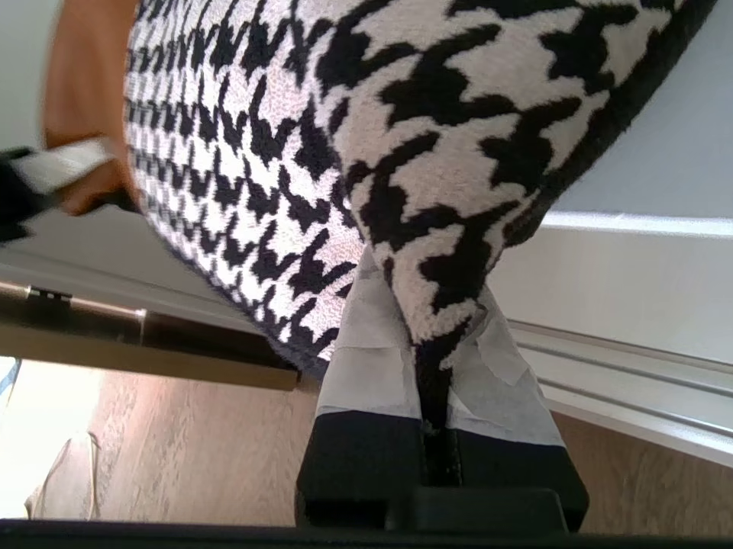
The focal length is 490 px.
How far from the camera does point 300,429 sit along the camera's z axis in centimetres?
101.1

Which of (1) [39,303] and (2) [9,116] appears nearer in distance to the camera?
(2) [9,116]

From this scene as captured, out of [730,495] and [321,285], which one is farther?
[730,495]

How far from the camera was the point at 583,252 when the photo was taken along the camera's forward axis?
61.1 centimetres

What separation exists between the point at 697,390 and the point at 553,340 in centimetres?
16.0

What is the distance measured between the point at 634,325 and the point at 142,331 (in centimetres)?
72.2

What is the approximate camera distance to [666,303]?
0.535m

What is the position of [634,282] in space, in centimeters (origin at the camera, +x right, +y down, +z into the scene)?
(31.0, 0.9, 56.2)

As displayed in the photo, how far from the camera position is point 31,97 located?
508mm

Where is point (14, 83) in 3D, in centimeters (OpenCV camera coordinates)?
(-35.8, -19.5, 49.4)

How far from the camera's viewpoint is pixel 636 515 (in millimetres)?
578

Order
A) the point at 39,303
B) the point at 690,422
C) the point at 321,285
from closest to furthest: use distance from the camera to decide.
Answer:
the point at 321,285
the point at 690,422
the point at 39,303

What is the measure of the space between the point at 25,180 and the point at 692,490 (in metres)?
0.732

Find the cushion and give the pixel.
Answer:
(335,153)

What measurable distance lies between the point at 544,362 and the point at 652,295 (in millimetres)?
146

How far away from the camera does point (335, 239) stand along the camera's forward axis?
0.153 meters

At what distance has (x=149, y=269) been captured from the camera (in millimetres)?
646

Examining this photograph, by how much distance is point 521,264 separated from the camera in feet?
2.187
